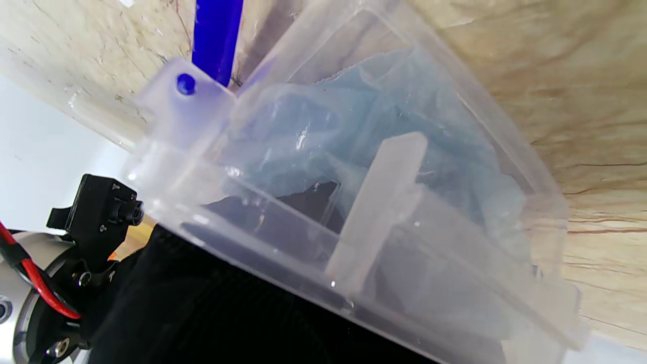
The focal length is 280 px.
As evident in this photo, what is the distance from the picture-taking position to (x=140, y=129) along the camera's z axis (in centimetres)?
38.3

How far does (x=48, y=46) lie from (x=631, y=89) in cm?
37.4

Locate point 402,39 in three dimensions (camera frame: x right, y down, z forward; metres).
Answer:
(0.024, -0.042, 0.077)

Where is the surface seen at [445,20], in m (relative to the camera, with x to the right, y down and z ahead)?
(0.031, -0.041, 0.067)

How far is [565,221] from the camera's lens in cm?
11.3

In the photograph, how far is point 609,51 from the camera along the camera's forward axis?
0.056m

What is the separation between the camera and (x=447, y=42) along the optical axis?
71 mm

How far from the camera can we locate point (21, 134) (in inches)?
48.63

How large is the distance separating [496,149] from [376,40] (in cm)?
5.5

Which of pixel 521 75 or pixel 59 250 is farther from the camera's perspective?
pixel 59 250

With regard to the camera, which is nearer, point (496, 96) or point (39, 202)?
point (496, 96)

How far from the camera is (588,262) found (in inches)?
5.41

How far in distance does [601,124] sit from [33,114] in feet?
6.058

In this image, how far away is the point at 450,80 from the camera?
0.268 ft

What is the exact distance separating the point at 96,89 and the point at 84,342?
27.1cm

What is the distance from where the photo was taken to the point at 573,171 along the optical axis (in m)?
0.090

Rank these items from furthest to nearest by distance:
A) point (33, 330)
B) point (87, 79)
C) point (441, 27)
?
point (87, 79)
point (33, 330)
point (441, 27)

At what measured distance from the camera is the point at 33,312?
0.137 m

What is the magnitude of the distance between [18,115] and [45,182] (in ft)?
1.037

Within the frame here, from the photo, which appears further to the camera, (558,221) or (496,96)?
(558,221)

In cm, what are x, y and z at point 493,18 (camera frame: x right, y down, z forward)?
(4.0, -3.9, 6.2)

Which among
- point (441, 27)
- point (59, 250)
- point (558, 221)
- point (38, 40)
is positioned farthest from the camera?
point (38, 40)
